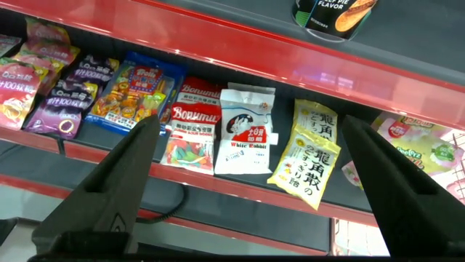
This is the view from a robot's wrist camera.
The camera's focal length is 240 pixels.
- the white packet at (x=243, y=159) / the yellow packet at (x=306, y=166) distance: 16.5 cm
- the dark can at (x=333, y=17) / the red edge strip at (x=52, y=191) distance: 107.7 cm
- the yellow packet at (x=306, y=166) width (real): 12.7 cm
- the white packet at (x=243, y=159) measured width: 12.1 cm
